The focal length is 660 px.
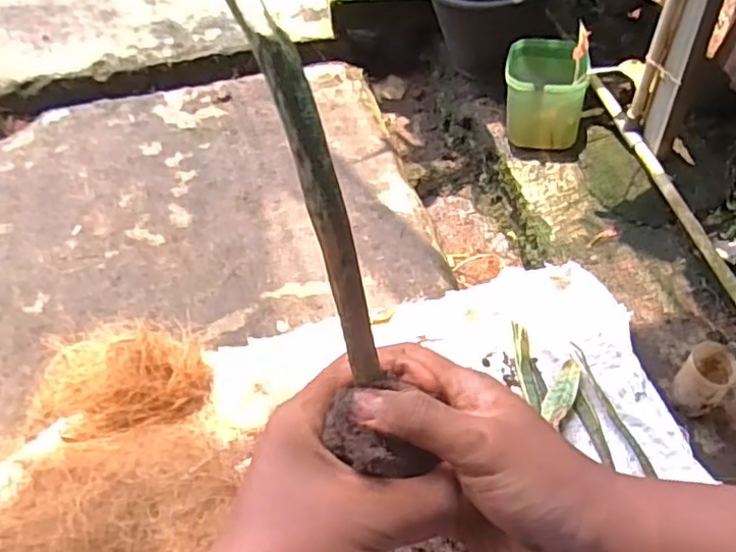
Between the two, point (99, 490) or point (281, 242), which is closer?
point (99, 490)

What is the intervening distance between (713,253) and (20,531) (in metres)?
1.008

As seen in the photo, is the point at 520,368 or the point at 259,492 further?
the point at 520,368

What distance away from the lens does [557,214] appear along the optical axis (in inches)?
46.43

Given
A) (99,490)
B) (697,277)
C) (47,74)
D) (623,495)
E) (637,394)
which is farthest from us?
(47,74)

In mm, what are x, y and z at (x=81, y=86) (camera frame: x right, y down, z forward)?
(-597, -407, 1564)

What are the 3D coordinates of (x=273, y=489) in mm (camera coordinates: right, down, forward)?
(-39, 95, 299)

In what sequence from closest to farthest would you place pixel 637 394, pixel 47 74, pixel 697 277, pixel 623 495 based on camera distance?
1. pixel 623 495
2. pixel 637 394
3. pixel 697 277
4. pixel 47 74

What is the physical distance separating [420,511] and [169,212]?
1049 mm

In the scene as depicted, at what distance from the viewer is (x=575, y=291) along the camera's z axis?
0.996 metres

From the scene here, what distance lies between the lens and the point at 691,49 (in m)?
0.971

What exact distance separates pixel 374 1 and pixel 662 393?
1.130 m

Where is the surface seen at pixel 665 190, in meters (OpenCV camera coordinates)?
(0.528, -0.151, 1.099)

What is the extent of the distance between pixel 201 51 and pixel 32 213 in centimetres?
55.7

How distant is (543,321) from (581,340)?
6.6 centimetres

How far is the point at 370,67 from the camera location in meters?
1.653

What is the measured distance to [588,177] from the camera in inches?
47.92

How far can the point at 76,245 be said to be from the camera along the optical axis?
1.207 m

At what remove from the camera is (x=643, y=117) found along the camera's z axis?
1.136 meters

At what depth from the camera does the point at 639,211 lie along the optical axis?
1135 millimetres

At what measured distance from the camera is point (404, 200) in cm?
121.0

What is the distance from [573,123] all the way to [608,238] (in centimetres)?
24.8

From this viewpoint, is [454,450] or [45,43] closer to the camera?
[454,450]
